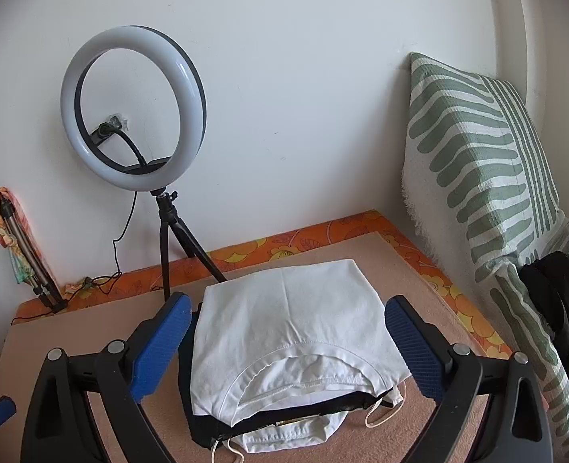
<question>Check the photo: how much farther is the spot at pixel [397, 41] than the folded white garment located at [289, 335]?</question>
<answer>Approximately 4.3 inches.</answer>
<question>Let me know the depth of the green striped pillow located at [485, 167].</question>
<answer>Approximately 14.6 inches.</answer>
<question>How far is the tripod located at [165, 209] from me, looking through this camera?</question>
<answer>Approximately 14.5 inches.</answer>
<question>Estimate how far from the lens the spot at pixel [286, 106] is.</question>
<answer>Approximately 16.5 inches.</answer>
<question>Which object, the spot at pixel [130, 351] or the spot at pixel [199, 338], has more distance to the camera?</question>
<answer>The spot at pixel [199, 338].</answer>
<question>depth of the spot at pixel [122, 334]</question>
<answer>Approximately 14.5 inches.</answer>
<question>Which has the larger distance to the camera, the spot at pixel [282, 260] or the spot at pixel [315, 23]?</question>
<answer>The spot at pixel [282, 260].</answer>
